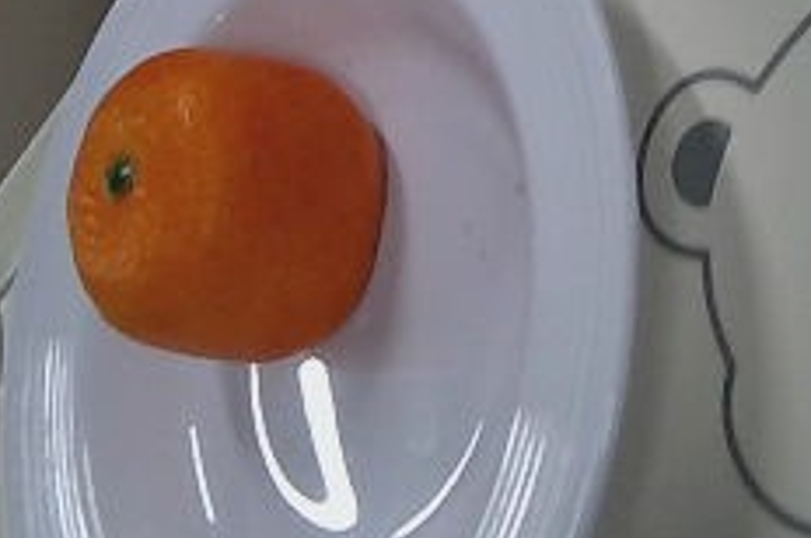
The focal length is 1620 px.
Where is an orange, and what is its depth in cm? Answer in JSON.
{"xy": [228, 179], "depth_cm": 33.9}
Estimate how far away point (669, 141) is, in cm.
31.2
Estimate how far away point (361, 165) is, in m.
0.36
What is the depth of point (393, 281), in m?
0.37
